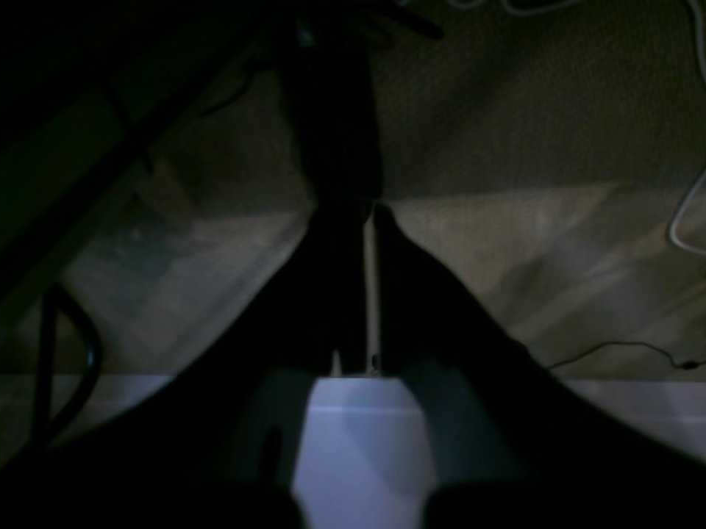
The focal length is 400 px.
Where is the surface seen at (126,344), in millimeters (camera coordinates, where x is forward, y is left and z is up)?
(1164, 643, -227)

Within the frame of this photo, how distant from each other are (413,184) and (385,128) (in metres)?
0.11

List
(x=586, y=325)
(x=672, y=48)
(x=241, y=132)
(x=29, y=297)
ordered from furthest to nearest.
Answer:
(x=586, y=325), (x=241, y=132), (x=672, y=48), (x=29, y=297)

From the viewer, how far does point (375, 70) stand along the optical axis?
22.45 inches

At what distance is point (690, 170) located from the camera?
0.61 m

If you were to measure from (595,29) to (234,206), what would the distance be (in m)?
0.62

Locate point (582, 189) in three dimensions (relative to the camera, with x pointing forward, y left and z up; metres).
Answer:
(0.656, -0.382, 0.125)

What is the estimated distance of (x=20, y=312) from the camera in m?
0.13

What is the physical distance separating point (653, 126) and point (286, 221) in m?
0.62

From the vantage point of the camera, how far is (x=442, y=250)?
785 mm

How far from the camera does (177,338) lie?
1.11m

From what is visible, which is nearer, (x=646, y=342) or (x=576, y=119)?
(x=576, y=119)

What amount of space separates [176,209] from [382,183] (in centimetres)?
40.3

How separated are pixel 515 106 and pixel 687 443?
36.98 inches

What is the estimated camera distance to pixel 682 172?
614mm

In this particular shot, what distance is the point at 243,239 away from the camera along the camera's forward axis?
2.708 ft

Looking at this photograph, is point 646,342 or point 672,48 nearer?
point 672,48

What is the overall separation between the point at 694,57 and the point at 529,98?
0.21 metres

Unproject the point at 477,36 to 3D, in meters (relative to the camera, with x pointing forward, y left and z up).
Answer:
(0.520, -0.163, 0.298)

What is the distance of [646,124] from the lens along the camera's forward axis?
570 millimetres

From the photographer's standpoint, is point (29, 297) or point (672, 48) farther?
point (672, 48)

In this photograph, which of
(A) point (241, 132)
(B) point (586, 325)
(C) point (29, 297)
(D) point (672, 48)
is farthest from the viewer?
(B) point (586, 325)

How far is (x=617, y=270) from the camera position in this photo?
76.8cm
